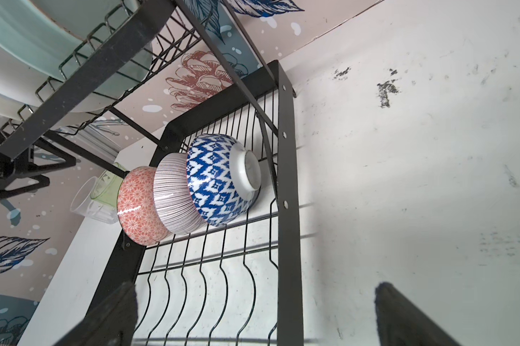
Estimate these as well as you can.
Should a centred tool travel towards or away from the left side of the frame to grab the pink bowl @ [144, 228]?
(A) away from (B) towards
B
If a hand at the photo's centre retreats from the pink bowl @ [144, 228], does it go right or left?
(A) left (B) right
B
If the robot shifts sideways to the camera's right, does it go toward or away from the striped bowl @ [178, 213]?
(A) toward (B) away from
B
